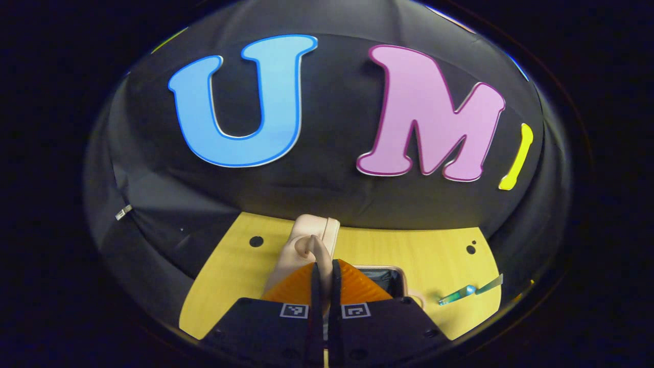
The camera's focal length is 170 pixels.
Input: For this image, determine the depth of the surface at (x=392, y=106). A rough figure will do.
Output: Roughly 9 inches from the viewpoint.
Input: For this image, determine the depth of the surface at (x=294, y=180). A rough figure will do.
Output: Roughly 15 inches from the viewpoint.
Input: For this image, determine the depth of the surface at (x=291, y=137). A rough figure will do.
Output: Roughly 11 inches from the viewpoint.
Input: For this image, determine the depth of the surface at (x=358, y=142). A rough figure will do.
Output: Roughly 11 inches from the viewpoint.
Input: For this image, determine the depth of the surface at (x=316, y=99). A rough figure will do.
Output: Roughly 9 inches from the viewpoint.
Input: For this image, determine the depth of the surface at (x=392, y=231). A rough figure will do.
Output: Roughly 23 inches from the viewpoint.
